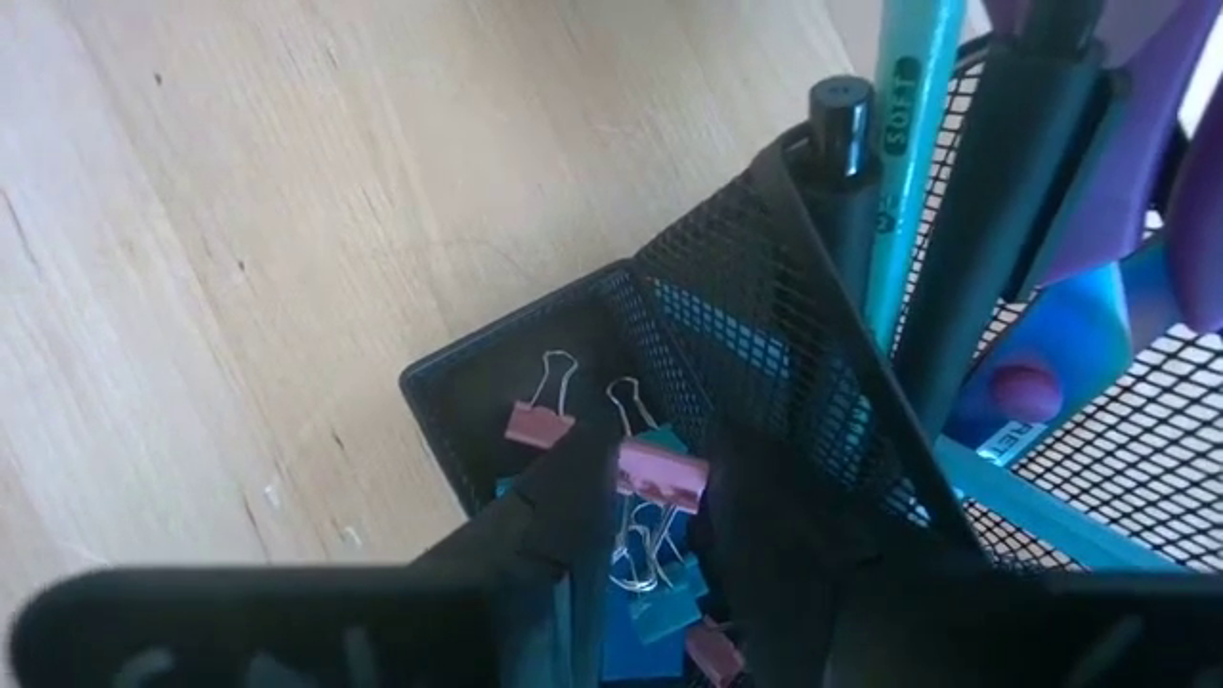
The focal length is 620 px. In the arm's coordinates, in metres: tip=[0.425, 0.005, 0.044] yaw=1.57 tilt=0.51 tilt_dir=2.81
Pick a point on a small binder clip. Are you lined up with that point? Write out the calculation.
Small binder clip: at (537, 427)
Where the gripper would land: (623, 440)
Error right in the image ≈ -0.021 m
Error up in the image ≈ 0.004 m
Image right, in the arm's axes = (cos(yaw), sin(yaw)) = (cos(1.57), sin(1.57)) = (0.001, 1.000)
Image up, in the arm's axes = (-sin(yaw), cos(yaw)) = (-1.000, 0.001)
Move = error right × image right + error up × image up = -0.021 × (0.001, 1.000) + 0.004 × (-1.000, 0.001) = (-0.004, -0.021) m
New position = tip + move = (0.425, 0.005) + (-0.004, -0.021) = (0.421, -0.016) m
Length of the move = √((-0.004)² + (-0.021)²) = 0.021 m
Lined up (within 0.02 m)? 0.021 ≥ 0.02, so no
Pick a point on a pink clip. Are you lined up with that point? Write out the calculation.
Pink clip: at (715, 656)
Where the gripper would land: (623, 440)
Error right in the image ≈ 0.021 m
Error up in the image ≈ -0.050 m
Image right, in the arm's axes = (cos(yaw), sin(yaw)) = (cos(1.57), sin(1.57)) = (0.001, 1.000)
Image up, in the arm's axes = (-sin(yaw), cos(yaw)) = (-1.000, 0.001)
Move = error right × image right + error up × image up = 0.021 × (0.001, 1.000) + (-0.050) × (-1.000, 0.001) = (0.050, 0.021) m
New position = tip + move = (0.425, 0.005) + (0.050, 0.021) = (0.475, 0.026) m
Length of the move = √(0.050² + 0.021²) = 0.054 m
Lined up (within 0.02 m)? 0.054 ≥ 0.02, so no
